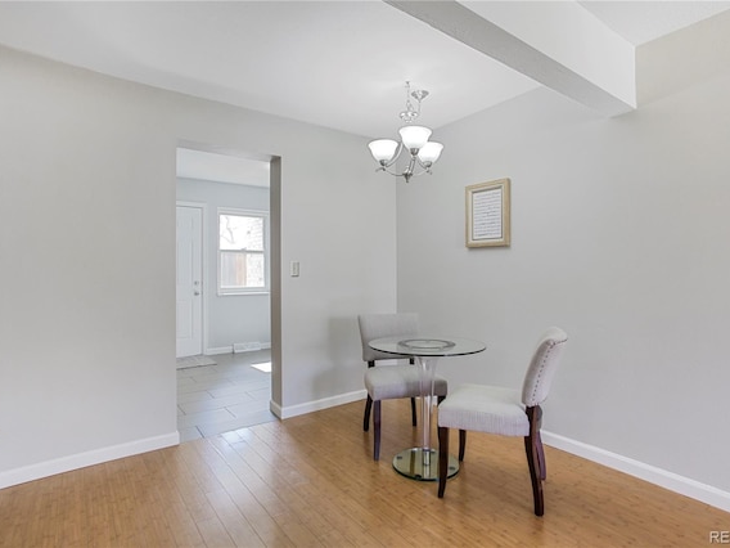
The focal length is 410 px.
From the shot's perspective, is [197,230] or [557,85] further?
[197,230]

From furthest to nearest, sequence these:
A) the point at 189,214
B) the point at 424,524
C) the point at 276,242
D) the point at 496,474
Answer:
1. the point at 189,214
2. the point at 276,242
3. the point at 496,474
4. the point at 424,524

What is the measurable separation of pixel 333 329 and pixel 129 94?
2227 mm

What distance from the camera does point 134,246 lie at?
8.87ft

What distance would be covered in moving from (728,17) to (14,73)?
12.1ft

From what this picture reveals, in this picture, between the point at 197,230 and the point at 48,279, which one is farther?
the point at 197,230

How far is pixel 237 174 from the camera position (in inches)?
212

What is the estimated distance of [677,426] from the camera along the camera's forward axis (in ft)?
6.86

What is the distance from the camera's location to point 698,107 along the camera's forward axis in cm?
200

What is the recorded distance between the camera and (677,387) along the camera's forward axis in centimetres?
210

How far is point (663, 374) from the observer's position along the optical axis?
84.6 inches

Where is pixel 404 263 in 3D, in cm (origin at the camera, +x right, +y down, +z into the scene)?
(38, -10, 389)

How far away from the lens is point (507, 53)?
173cm

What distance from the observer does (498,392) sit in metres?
2.30

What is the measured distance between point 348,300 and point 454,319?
942 mm

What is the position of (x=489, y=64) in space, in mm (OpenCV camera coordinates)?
(746, -1251, 2440)

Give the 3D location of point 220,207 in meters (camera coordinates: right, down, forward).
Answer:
(-2.02, -0.93, 5.89)

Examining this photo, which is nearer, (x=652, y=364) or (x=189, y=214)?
(x=652, y=364)

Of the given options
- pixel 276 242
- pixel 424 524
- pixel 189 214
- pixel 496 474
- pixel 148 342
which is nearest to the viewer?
pixel 424 524

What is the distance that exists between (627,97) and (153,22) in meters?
2.49

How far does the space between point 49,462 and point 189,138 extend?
2151 millimetres

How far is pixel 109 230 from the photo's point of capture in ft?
8.60

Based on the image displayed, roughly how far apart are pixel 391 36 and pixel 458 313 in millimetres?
2055
